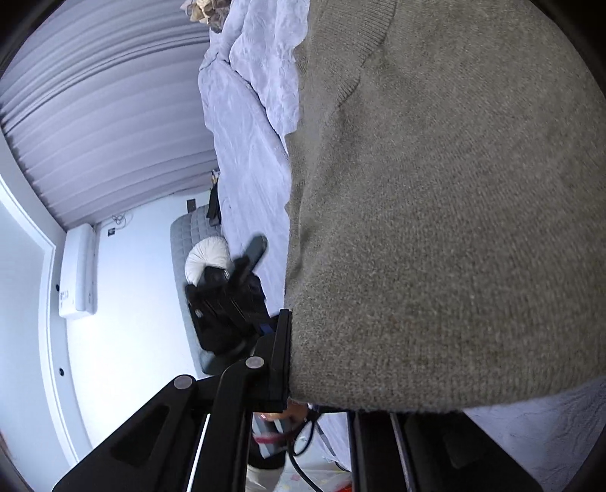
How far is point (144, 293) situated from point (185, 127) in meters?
1.34

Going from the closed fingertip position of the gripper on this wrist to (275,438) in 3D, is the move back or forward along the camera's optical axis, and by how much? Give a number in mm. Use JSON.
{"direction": "forward", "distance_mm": 24}

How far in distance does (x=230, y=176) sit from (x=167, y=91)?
112.2 centimetres

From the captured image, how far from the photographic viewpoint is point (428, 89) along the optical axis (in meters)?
0.08

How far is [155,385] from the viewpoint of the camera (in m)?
1.21

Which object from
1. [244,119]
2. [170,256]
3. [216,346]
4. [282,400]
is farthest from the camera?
[170,256]

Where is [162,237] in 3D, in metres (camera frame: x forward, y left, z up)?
(1.784, 1.185, 0.168)

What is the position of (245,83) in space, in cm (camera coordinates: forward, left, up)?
(38.1, 11.1, 36.6)

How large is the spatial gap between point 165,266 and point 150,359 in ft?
2.46

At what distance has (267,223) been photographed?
44.4cm

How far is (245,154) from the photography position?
0.49m

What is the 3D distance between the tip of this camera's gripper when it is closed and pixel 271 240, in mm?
330

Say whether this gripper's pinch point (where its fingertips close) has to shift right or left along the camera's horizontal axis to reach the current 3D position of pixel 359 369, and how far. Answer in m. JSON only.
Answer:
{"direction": "right", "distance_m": 0.018}

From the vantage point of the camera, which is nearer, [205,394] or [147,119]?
[205,394]

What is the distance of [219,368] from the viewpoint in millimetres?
187

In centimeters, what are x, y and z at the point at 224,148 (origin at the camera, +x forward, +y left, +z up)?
(79.5, 28.1, 41.7)

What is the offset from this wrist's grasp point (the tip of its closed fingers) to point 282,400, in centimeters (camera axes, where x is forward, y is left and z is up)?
(-6.5, 0.6, -1.0)

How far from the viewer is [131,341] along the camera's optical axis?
131.7cm

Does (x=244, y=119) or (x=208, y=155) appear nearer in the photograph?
(x=244, y=119)

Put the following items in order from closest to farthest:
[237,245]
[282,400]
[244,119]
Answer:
[282,400] < [244,119] < [237,245]

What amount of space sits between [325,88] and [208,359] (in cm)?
25.7

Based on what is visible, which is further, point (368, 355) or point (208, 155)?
point (208, 155)

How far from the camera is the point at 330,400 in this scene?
0.07m

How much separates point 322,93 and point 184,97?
1681mm

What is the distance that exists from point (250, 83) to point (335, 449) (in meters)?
0.86

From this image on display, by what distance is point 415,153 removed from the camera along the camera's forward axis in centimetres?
8.8

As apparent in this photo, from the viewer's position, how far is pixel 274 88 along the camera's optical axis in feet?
0.84
